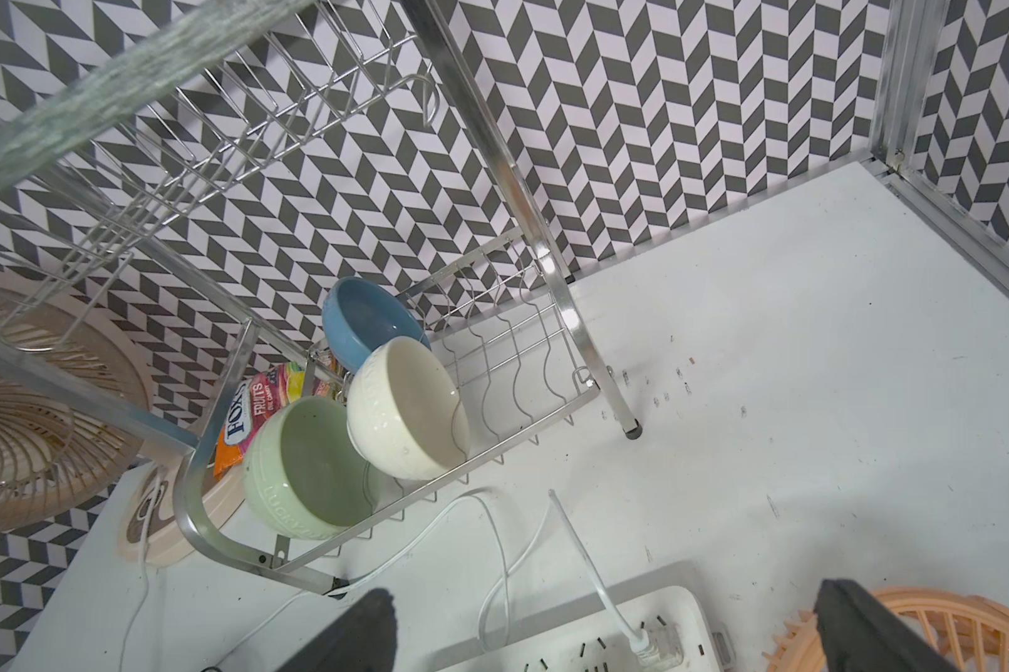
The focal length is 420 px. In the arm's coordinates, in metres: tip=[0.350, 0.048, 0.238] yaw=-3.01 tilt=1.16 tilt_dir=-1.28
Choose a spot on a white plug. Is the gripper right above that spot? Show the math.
White plug: pixel (652, 644)
Where the gripper would land: (696, 671)
Gap right in the image: about -0.022 m
Gap up in the image: about 0.011 m
Image right, in the arm's axes = (cos(yaw), sin(yaw)) = (cos(-3.01), sin(-3.01)) = (-0.991, -0.131)
Image up, in the arm's axes = (-sin(yaw), cos(yaw)) = (0.131, -0.991)
Move = gap right * image right + gap up * image up = -0.022 * (-0.991, -0.131) + 0.011 * (0.131, -0.991) = (0.023, -0.008) m
Target = tip + move = (0.350, 0.048) + (0.023, -0.008) = (0.373, 0.040) m
Length of the move = sqrt(0.023^2 + (-0.008)^2) = 0.024 m
Lined up (within 0.02 m)? 0.024 >= 0.02, so no
